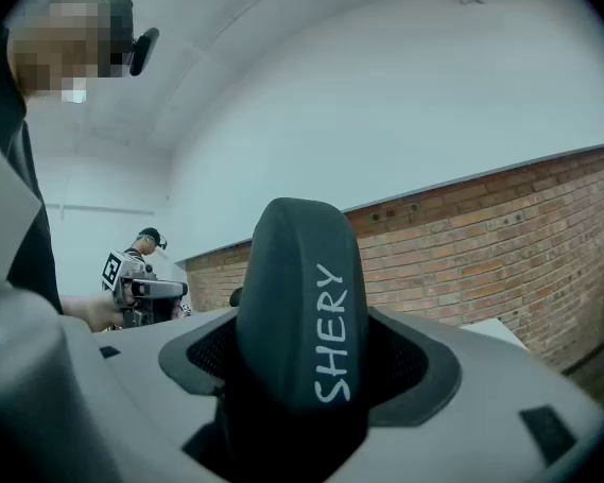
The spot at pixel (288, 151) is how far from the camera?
About 84.3 centimeters

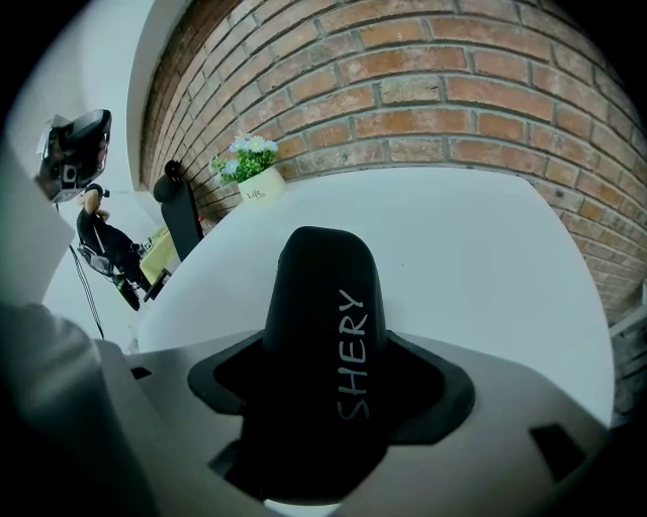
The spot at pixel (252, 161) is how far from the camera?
About 30.6 centimeters

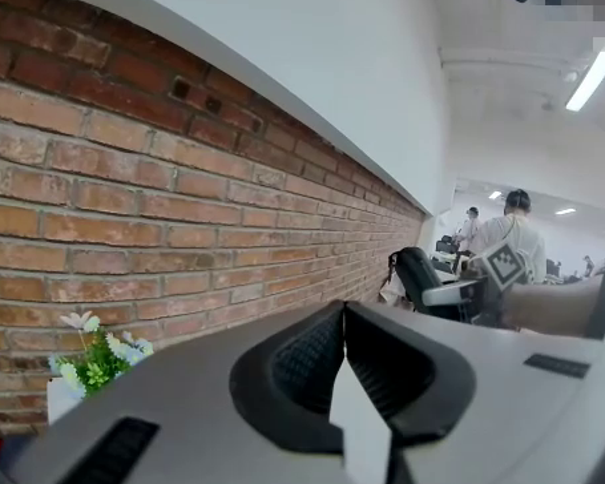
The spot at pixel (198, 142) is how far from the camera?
About 38.3 centimeters

